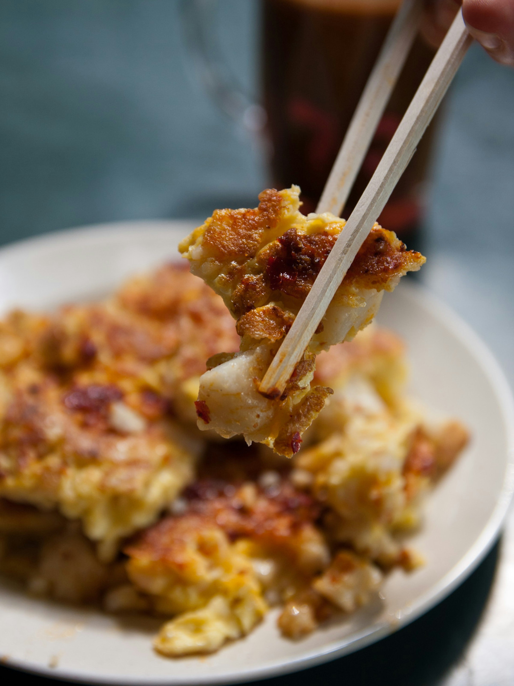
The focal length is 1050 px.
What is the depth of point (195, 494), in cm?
39.1
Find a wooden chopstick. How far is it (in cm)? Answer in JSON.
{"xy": [369, 205], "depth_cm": 25.3}
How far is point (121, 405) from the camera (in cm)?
38.9
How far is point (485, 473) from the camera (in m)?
0.40
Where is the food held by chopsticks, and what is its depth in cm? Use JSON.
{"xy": [272, 303], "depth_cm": 26.7}
